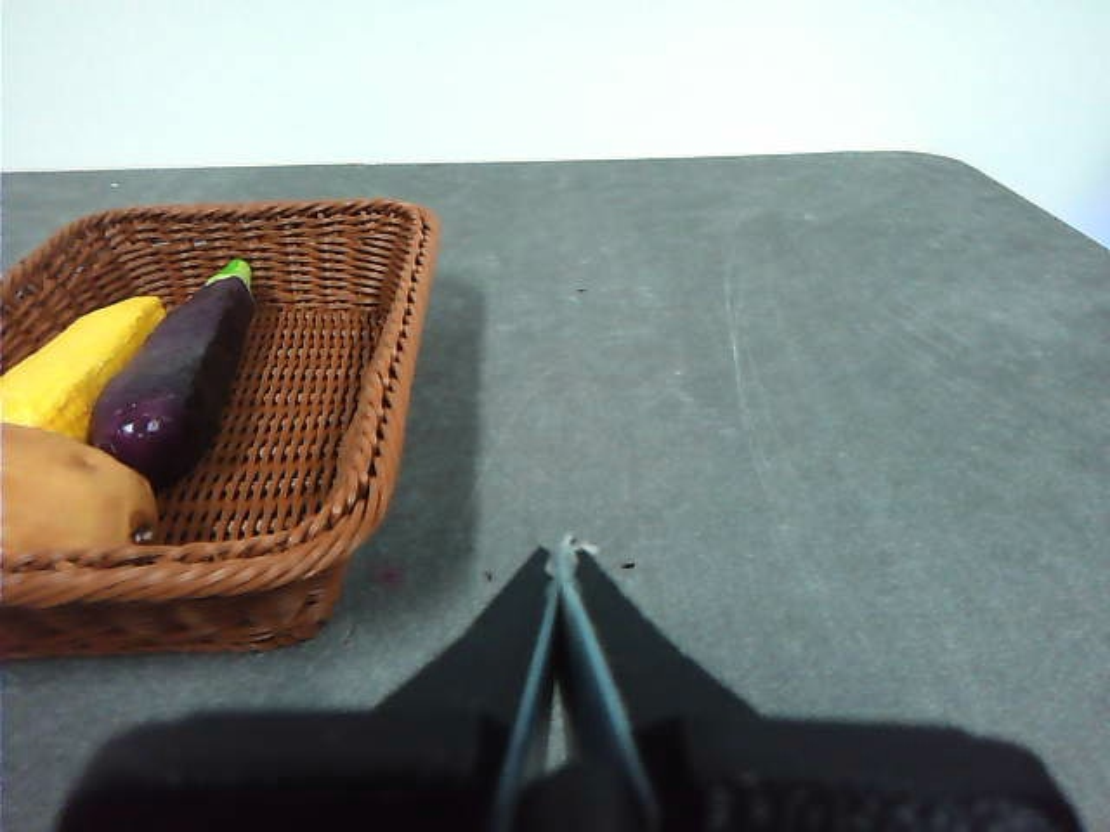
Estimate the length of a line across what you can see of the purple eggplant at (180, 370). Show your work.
Real size ~ 3.9 cm
Opposite edges: (145, 345), (225, 402)
Size in the image = sqrt((225 - 145)**2 + (402 - 345)**2) = 98 px
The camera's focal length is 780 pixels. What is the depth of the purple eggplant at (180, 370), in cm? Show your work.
Depth = focal length * real size / size in the image = 780 * 3.9 / 98 = 31.0 cm
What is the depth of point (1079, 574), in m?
0.29
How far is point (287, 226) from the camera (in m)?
0.42
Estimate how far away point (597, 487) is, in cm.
33.3
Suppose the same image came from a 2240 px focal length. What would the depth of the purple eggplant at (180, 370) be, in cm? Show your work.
Depth = focal length * real size / size in the image = 2240 * 3.9 / 98 = 89.1 cm
